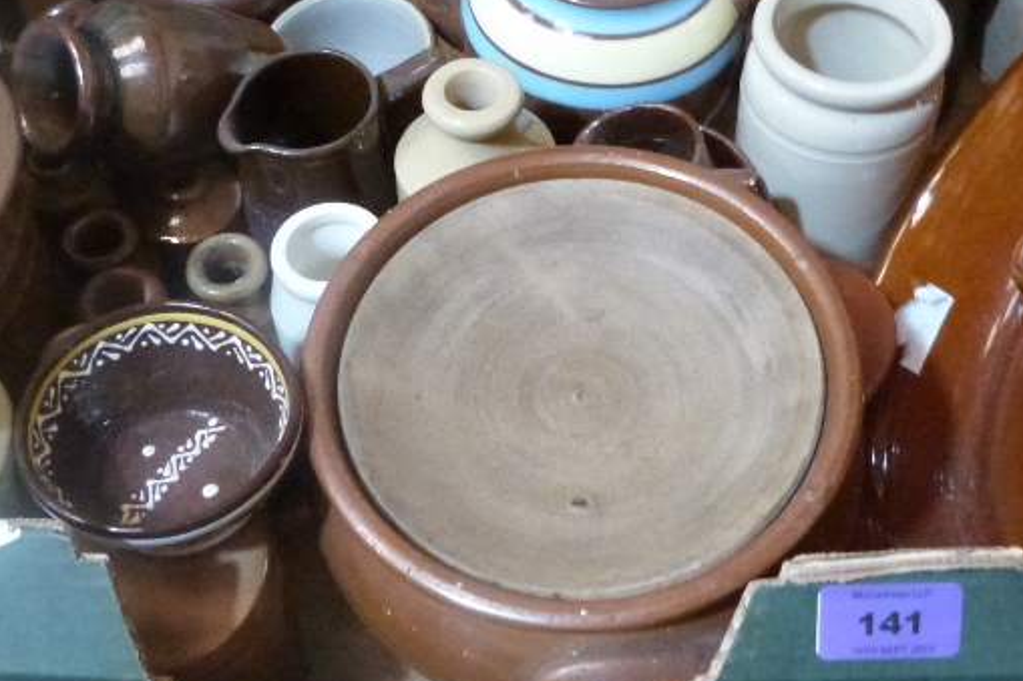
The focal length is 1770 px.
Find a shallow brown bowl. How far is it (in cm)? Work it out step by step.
Position in the image: (159, 426)
Opposite edges: (17, 459), (300, 392)
Span in pixels = sqrt((300 - 17)^2 + (459 - 392)^2) = 291 px
Real span ≈ 12.6 cm
Depth = focal length * real span / span in pixels = 1770 * 12.6 / 291 = 76.6 cm
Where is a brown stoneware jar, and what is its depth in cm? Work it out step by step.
Position in the image: (573, 420)
Opposite edges: (408, 661), (734, 187)
Span in pixels = sqrt((734 - 408)^2 + (661 - 187)^2) = 575 px
Real span ≈ 22.3 cm
Depth = focal length * real span / span in pixels = 1770 * 22.3 / 575 = 68.6 cm
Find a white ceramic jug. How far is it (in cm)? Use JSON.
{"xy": [845, 99], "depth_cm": 76.4}
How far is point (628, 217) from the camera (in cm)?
73.4
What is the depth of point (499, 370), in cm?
69.9
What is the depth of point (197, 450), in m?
0.78
